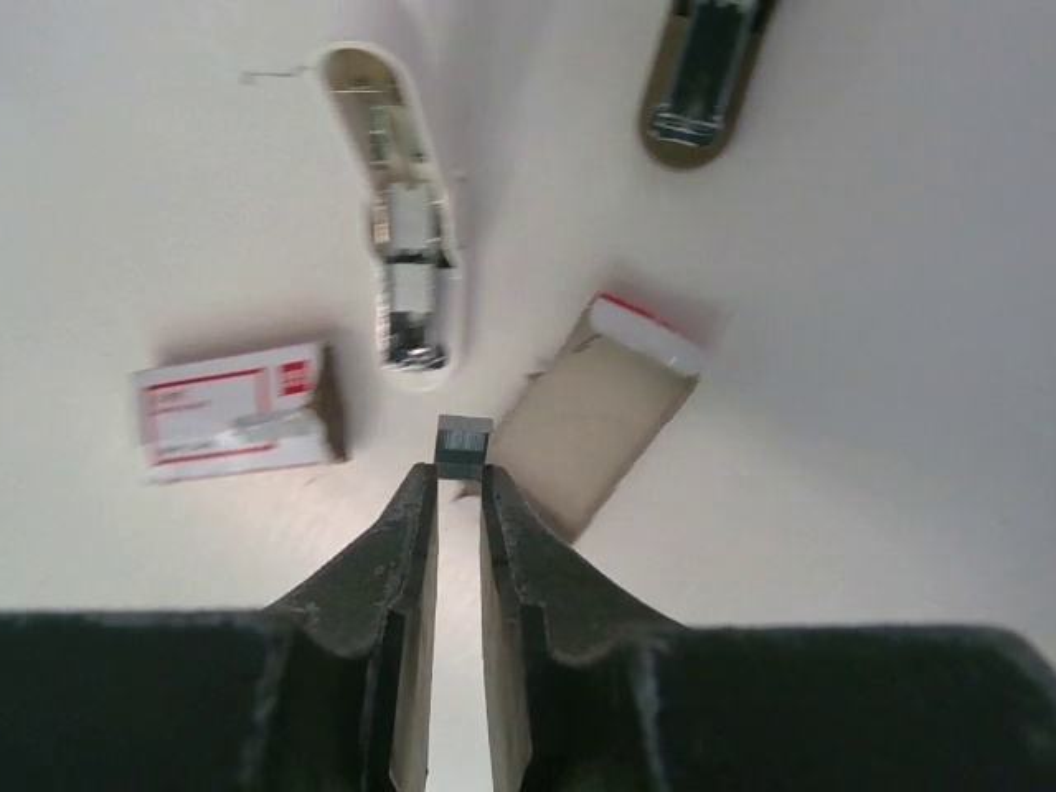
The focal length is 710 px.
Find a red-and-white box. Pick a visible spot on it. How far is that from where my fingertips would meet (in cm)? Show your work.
Where the fingertips would meet: at (459, 478), depth ≈ 14.9 cm
Red-and-white box: at (241, 413), depth ≈ 22.3 cm
Ahead = object depth - fingertip depth = 22.3 - 14.9 = 7.4 cm
Right of the fingertips ≈ -6.9 cm
Down from the fingertips ≈ -1.2 cm
Straight-line distance = sqrt(ahead^2 + right^2 + down^2) = sqrt(7.4^2 + (-6.9)^2 + (-1.2)^2) = 10.2 cm
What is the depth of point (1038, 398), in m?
0.20
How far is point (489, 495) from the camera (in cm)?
12.2
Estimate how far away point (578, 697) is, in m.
0.04
